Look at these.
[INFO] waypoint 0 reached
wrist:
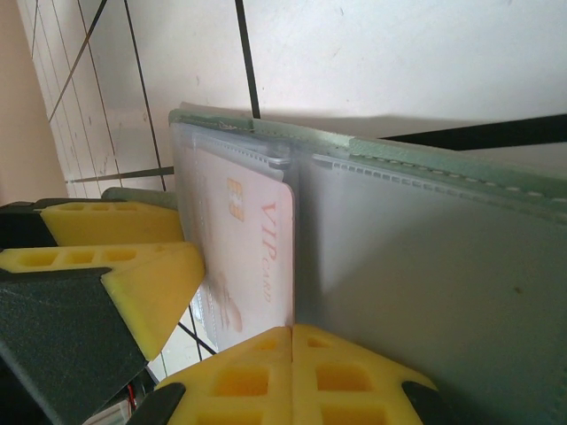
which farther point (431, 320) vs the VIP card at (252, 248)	The VIP card at (252, 248)
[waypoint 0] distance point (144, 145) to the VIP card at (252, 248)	0.13 metres
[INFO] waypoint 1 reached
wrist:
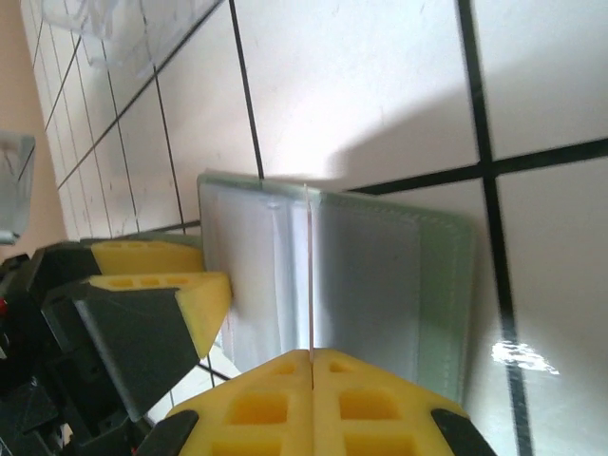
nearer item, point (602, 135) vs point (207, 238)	Point (602, 135)
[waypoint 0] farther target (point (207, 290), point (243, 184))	Point (207, 290)
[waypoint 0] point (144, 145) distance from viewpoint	0.20 metres
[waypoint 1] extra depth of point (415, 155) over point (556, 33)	0.03 metres
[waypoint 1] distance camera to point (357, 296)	0.13 metres
